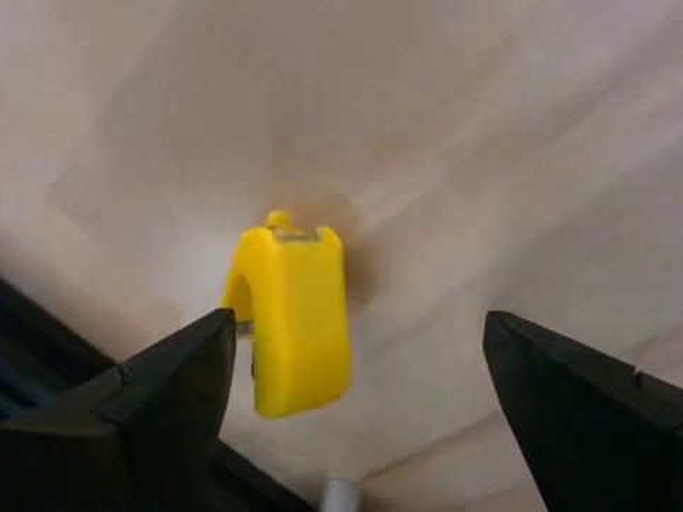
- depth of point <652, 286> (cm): 11
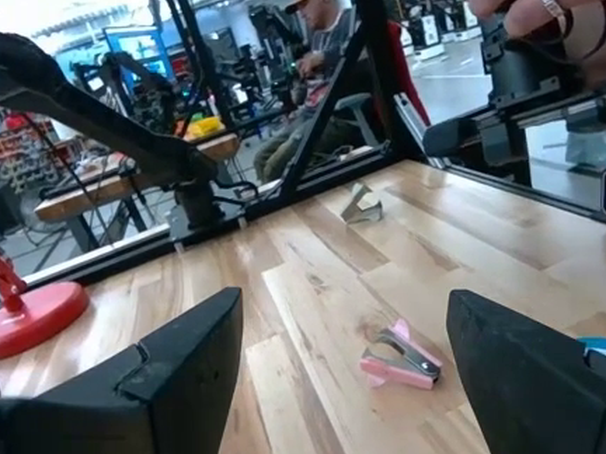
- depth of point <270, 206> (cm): 78
